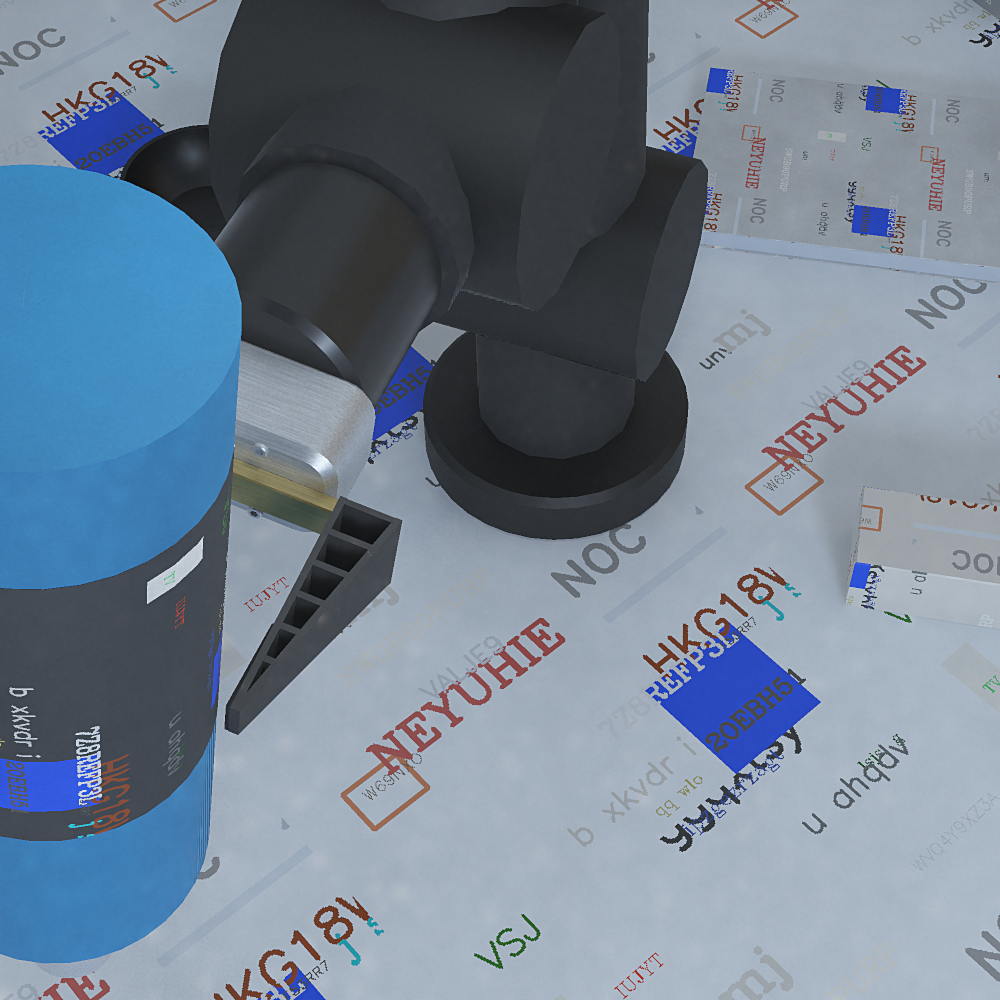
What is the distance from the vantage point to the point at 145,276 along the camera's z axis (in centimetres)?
39.4

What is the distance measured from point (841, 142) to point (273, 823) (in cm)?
55.3

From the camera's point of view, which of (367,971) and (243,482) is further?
(367,971)

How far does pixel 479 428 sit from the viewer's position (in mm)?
967

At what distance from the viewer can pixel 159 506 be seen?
15.20 inches

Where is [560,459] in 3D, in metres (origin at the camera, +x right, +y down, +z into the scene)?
(0.031, -0.021, 0.954)

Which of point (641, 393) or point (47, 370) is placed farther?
point (641, 393)

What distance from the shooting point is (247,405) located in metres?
0.553

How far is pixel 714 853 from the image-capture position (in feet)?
2.808

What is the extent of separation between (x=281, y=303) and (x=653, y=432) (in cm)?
43.1

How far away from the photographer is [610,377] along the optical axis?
3.013ft

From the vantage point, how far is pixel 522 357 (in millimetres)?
897

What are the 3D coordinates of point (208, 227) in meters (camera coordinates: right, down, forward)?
(-0.176, -0.164, 1.105)

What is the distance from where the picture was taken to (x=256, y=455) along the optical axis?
1.806ft

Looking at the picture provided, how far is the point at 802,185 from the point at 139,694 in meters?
0.756

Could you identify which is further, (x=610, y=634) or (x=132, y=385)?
(x=610, y=634)

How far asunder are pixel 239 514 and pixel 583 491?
0.187m
